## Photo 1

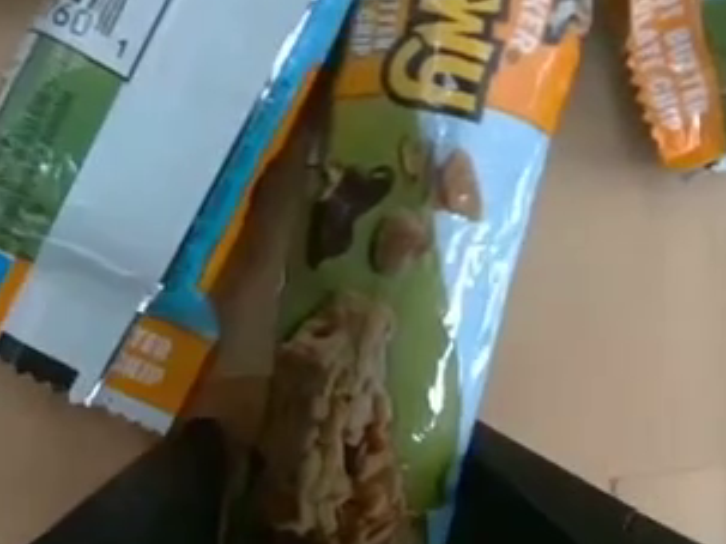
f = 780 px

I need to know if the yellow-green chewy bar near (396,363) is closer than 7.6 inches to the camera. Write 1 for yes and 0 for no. 1
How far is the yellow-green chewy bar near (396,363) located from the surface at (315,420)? 0.5 inches
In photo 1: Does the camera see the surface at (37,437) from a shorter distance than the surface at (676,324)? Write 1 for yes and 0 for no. 1
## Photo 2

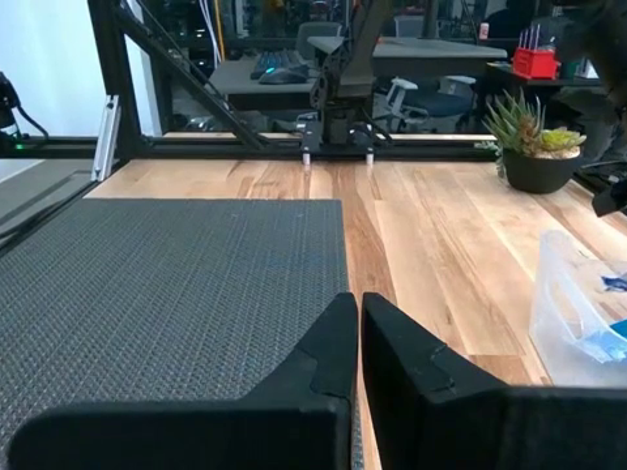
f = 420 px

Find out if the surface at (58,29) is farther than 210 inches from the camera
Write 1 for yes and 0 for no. 0
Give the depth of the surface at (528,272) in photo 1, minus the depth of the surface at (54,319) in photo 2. -8.8 inches
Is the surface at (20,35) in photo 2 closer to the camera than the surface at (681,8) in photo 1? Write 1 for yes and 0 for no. 0
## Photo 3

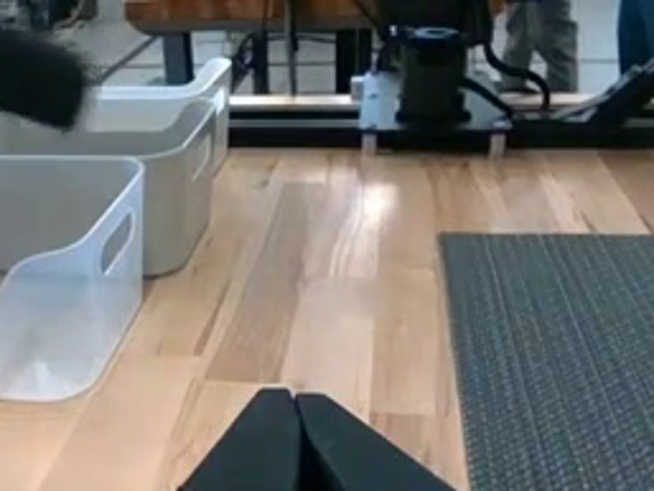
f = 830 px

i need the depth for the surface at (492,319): 18.6 inches
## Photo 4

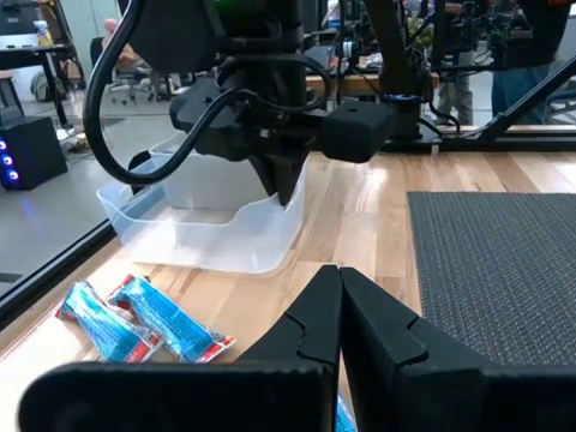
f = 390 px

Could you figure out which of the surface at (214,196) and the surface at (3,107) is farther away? The surface at (3,107)
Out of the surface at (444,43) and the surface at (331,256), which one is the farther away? The surface at (444,43)
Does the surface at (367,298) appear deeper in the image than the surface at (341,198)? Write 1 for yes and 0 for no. 0
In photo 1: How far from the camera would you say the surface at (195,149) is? 3.7 inches
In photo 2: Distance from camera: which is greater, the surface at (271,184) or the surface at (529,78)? The surface at (529,78)
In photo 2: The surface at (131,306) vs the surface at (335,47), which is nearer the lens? The surface at (131,306)
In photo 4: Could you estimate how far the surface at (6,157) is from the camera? 126.0 inches
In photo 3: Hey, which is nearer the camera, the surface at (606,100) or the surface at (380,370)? The surface at (380,370)
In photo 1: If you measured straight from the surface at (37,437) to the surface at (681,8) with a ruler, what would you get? 4.3 inches
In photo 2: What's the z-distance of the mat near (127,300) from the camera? 14.5 inches
